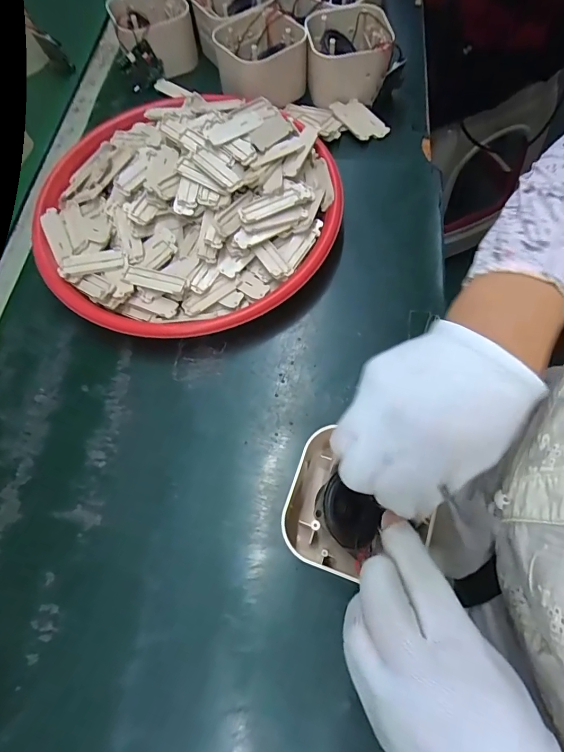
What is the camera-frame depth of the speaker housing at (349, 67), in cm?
47.1
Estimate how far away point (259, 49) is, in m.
0.45
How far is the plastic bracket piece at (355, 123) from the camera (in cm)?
46.0
